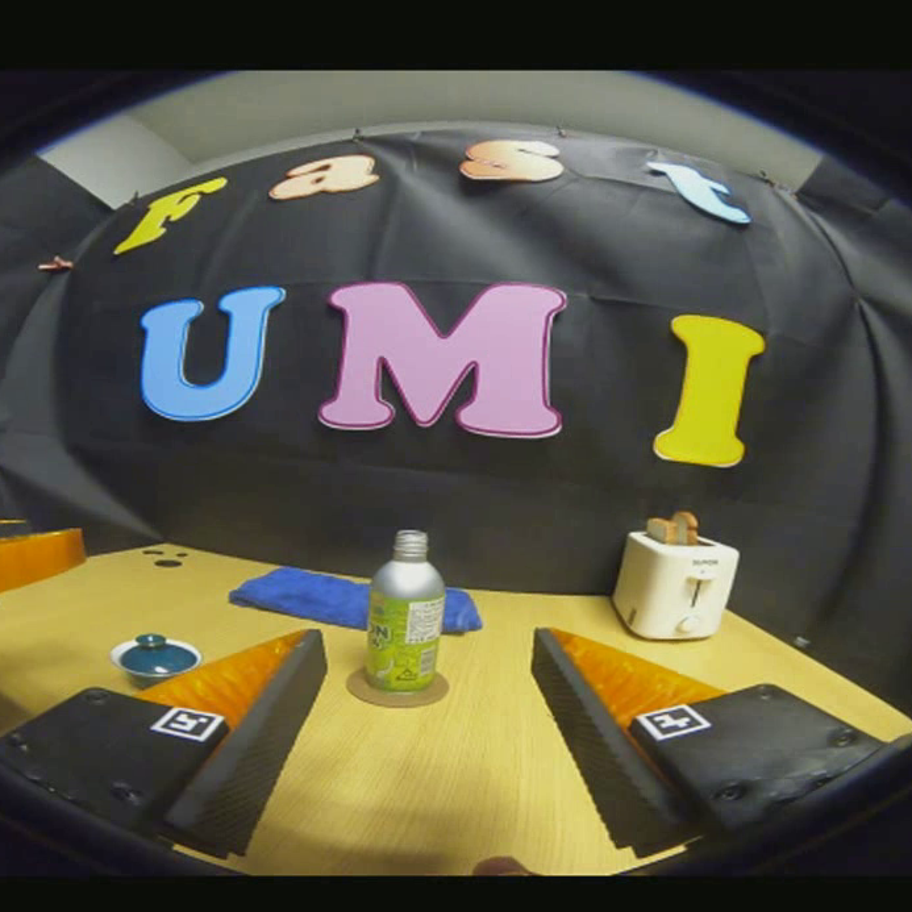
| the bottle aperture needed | 60 mm |
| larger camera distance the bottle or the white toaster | the white toaster |
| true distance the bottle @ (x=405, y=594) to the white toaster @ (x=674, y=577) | 367 mm |
